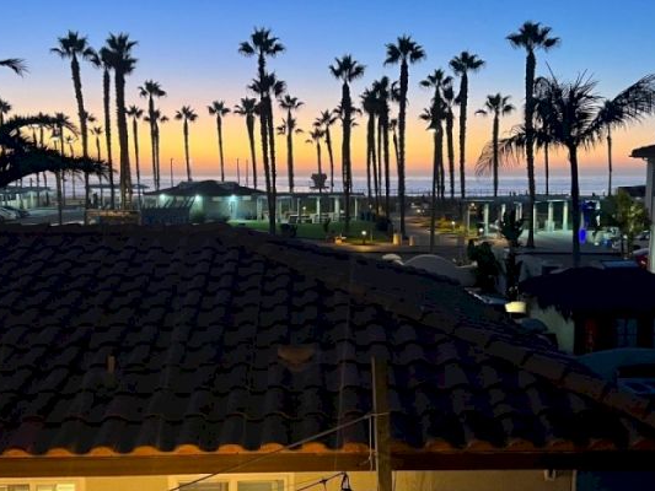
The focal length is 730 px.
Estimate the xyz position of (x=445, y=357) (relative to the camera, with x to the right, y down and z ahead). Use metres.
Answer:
(0.95, 0.91, 5.87)

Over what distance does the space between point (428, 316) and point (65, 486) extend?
334 cm

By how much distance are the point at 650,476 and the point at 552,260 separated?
26.4m

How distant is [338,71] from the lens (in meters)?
65.4

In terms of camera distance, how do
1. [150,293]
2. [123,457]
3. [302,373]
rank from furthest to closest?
[150,293], [302,373], [123,457]

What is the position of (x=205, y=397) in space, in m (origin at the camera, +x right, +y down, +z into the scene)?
(-0.91, 1.13, 5.39)

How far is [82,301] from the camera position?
724cm

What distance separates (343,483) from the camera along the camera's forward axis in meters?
4.72

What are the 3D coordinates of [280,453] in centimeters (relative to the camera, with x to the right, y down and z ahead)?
(-31, 138, 479)

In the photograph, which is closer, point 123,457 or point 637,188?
point 123,457

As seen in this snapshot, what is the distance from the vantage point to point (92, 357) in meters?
6.04

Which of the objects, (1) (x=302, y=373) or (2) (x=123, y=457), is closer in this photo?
(2) (x=123, y=457)

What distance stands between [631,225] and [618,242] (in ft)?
21.2

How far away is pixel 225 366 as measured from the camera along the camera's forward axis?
5.88 meters

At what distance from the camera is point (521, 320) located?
701 inches

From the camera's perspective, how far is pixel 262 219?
2724 inches

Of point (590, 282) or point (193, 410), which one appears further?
point (590, 282)

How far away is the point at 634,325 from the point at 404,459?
52.5 ft

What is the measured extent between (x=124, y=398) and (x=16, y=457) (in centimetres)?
86

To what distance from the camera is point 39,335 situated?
6.38 m

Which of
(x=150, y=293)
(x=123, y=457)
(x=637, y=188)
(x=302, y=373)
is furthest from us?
(x=637, y=188)

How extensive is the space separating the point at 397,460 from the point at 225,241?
15.7 ft

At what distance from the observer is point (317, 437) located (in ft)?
15.6
